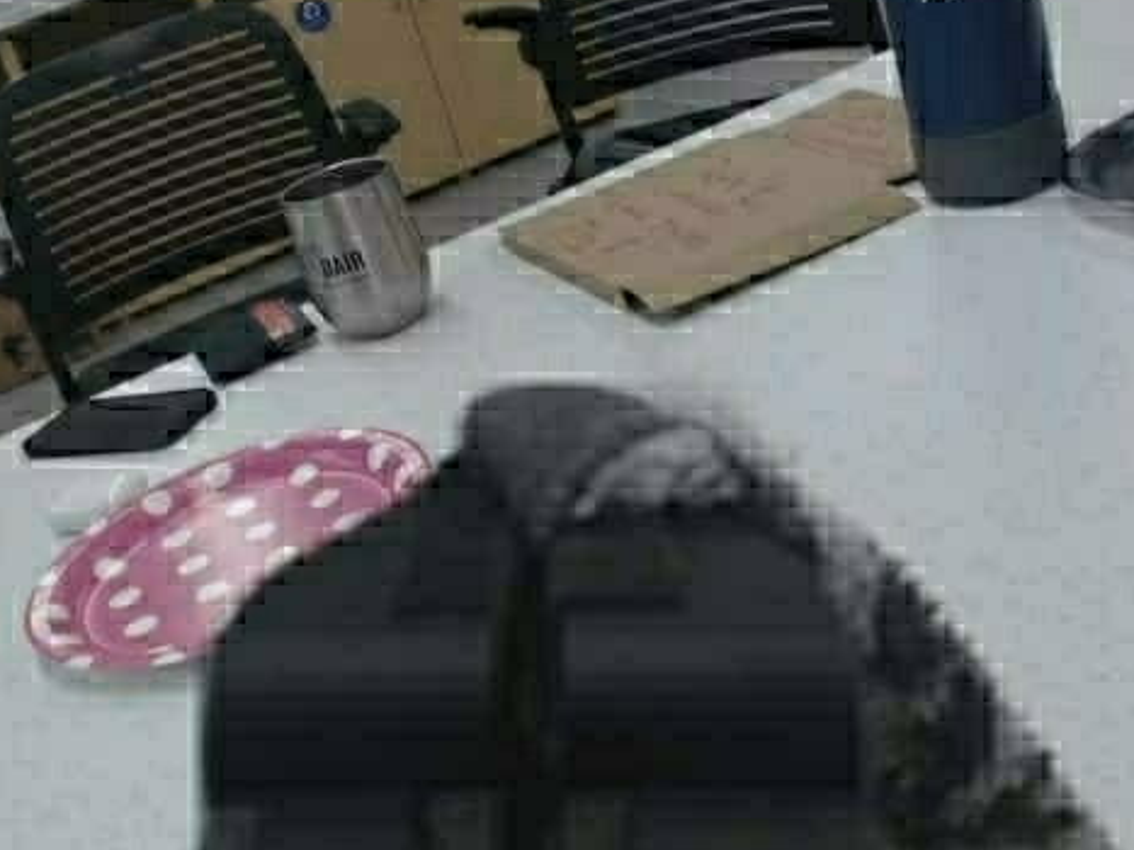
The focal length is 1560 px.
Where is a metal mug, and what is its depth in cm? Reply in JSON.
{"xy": [358, 246], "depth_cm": 94.9}
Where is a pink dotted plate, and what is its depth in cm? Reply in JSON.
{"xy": [207, 540], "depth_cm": 79.5}
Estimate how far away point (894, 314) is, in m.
0.797
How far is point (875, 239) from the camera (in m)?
0.891
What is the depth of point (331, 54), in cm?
372.3
